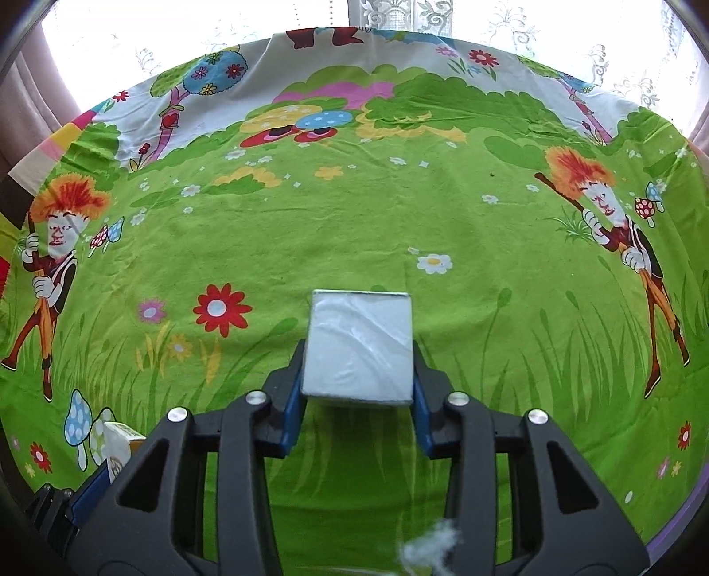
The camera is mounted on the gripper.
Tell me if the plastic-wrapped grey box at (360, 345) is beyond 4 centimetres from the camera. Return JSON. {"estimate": true}
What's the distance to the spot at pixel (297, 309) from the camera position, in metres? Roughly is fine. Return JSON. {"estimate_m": 0.14}
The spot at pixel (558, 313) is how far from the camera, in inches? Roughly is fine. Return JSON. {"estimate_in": 5}
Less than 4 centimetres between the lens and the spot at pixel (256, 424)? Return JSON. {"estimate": false}
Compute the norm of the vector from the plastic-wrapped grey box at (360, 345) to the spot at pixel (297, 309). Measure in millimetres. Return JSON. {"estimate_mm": 57}
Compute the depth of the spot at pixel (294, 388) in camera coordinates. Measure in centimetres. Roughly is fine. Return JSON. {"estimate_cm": 9}
